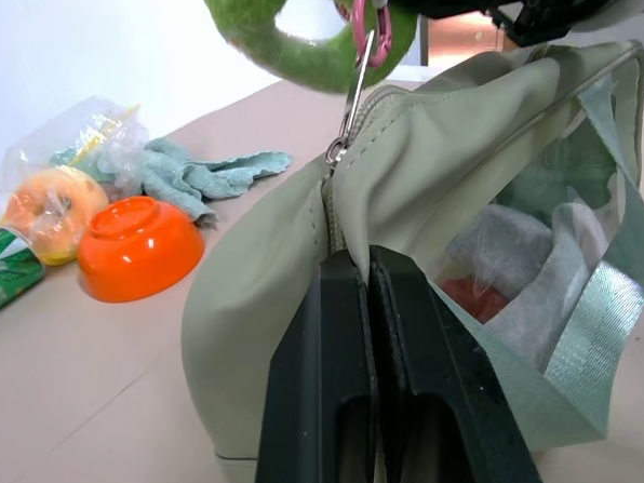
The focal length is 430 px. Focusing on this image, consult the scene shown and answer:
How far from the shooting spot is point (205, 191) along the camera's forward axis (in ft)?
1.45

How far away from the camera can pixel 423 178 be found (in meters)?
0.11

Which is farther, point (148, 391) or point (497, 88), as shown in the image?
point (148, 391)

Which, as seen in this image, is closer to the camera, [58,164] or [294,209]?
[294,209]

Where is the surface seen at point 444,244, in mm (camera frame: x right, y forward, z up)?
(37, 130, -1)

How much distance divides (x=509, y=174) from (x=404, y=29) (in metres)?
0.06

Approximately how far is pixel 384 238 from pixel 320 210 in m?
0.02

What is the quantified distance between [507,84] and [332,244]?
0.279 ft

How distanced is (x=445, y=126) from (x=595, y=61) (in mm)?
91

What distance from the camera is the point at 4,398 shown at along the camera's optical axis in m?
0.28

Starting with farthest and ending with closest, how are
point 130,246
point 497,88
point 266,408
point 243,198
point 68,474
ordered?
point 243,198
point 130,246
point 68,474
point 497,88
point 266,408

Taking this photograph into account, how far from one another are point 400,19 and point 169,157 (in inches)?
15.29

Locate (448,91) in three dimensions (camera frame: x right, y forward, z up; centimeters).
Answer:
(4.3, 14.2, 5.1)

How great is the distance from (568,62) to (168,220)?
1.011ft

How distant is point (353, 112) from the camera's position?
12.5 cm

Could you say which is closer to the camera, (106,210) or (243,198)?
(106,210)

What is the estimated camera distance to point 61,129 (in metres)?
0.40

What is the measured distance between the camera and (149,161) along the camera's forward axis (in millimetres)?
458

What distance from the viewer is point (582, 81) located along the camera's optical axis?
15.9cm

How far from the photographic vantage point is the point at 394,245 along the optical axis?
113mm

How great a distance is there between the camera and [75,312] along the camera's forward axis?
34.0 centimetres

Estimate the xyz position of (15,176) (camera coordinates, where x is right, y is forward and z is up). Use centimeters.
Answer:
(-27.9, 38.2, 5.9)

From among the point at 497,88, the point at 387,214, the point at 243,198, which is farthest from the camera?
the point at 243,198
